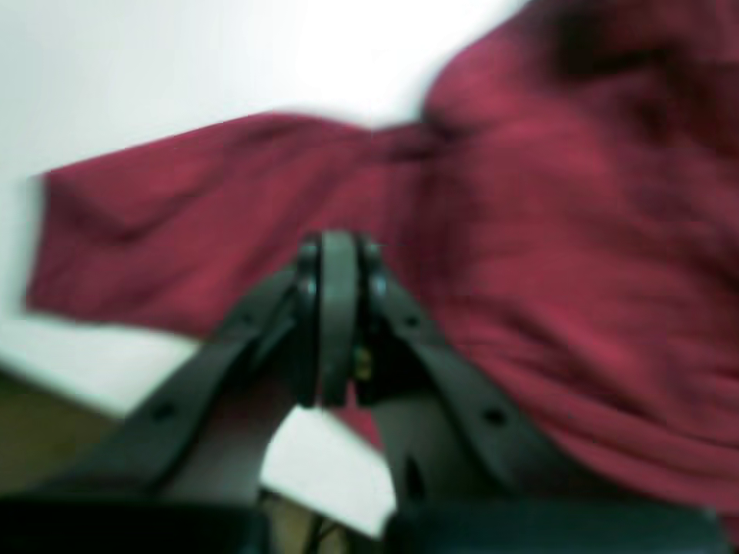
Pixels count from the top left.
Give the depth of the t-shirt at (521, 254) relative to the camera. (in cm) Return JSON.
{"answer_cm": 20.7}
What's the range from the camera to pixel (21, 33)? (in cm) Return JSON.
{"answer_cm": 14.3}
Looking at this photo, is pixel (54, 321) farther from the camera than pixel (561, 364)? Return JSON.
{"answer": false}
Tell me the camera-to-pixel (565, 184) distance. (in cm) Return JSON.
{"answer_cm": 20.8}
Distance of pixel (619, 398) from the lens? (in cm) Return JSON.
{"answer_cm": 22.4}
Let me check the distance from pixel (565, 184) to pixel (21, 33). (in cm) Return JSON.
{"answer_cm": 23.6}
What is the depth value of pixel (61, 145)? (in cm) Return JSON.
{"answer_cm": 15.1}
